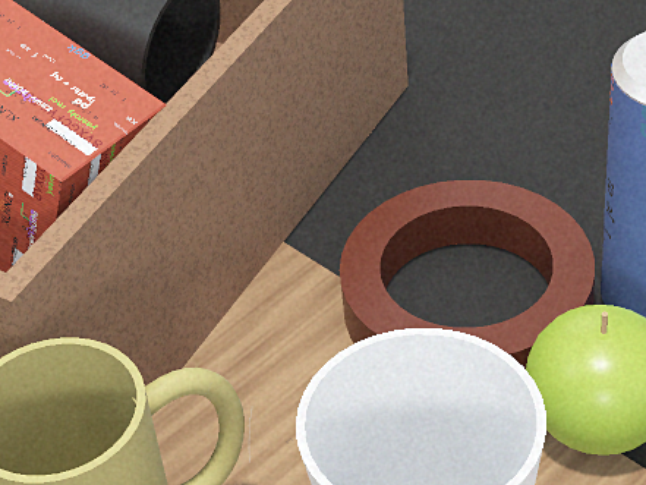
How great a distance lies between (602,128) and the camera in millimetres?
806

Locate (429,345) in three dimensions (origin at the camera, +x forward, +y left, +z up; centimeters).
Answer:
(57.4, -3.8, -3.7)

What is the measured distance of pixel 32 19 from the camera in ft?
2.19

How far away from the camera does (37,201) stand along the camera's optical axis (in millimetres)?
626

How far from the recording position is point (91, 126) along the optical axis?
63.3cm

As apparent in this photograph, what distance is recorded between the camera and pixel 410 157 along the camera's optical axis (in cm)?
80.2

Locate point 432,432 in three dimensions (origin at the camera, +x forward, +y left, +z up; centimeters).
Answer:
(59.9, -4.1, -7.1)

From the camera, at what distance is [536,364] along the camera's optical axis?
0.64 meters

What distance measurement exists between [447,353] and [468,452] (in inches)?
1.82

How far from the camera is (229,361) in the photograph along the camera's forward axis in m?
0.71

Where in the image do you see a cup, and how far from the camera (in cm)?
[112, 8], 71.0 cm

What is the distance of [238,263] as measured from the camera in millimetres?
727
